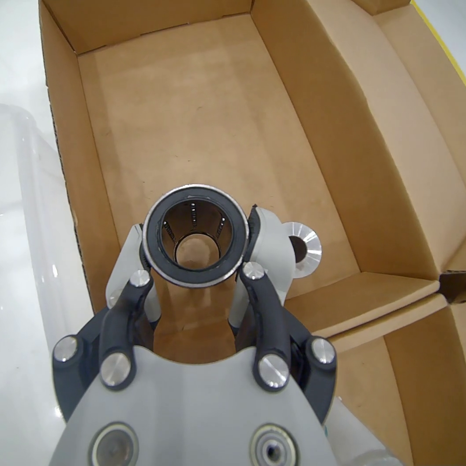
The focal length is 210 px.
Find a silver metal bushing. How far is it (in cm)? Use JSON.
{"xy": [306, 250], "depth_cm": 13.7}
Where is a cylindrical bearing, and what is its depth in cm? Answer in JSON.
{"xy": [155, 254], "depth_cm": 10.3}
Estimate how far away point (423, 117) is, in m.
0.207
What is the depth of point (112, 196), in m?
0.192
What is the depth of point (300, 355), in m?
0.069
